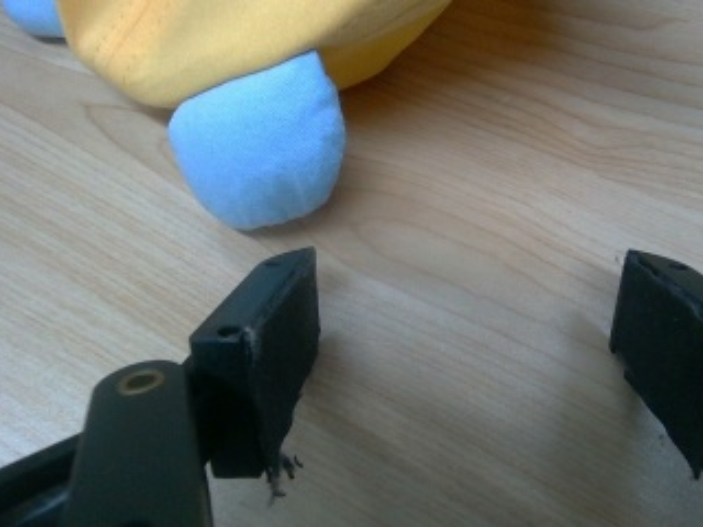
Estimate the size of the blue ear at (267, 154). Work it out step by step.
Real span ≈ 3.2 cm
Edges: (239, 77), (290, 218)
Span in the image = √((290 − 239)² + (218 − 77)²) = 150 px
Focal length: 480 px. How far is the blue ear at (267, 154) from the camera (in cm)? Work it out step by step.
Depth = focal length × real span / span in the image = 480 × 3.2 / 150 = 10.2 cm
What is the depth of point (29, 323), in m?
0.110
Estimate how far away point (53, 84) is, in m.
0.153
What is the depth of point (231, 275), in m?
0.117
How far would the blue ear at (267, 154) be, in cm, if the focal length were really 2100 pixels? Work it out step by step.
Depth = focal length × real span / span in the image = 2100 × 3.2 / 150 = 44.8 cm
